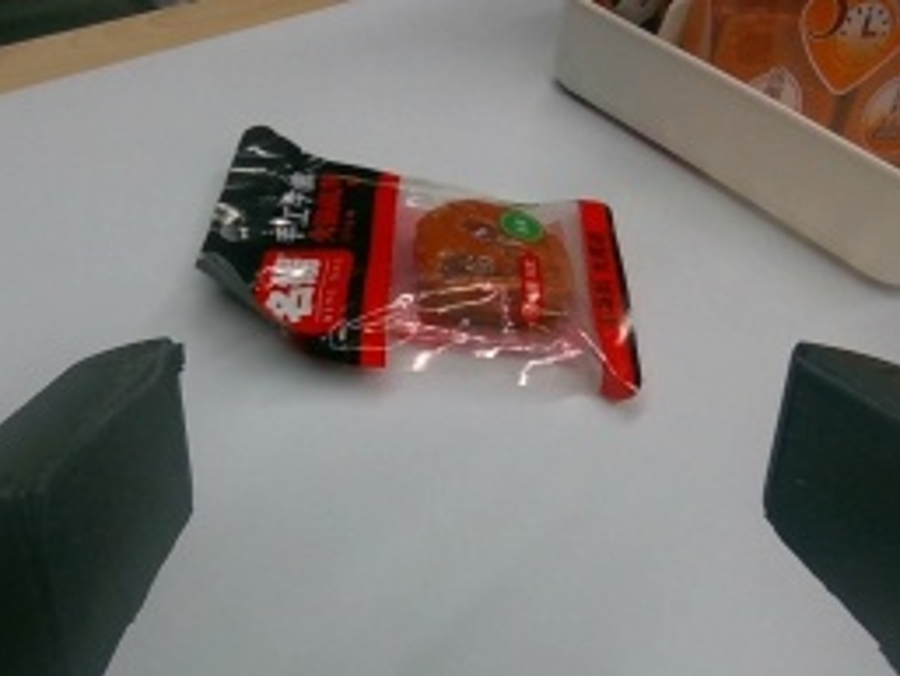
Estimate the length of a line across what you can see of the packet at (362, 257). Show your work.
Real size ~ 15.7 cm
Endpoints: (213, 224), (630, 318)
Apparent size = sqrt((630 - 213)**2 + (318 - 224)**2) = 427 px
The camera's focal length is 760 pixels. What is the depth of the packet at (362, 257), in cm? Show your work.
Depth = focal length * real size / apparent size = 760 * 15.7 / 427 = 27.9 cm
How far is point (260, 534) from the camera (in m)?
0.214
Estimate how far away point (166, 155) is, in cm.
31.8
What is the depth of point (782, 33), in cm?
33.1
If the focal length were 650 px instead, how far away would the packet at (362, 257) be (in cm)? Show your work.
Depth = focal length * real size / apparent size = 650 * 15.7 / 427 = 23.9 cm
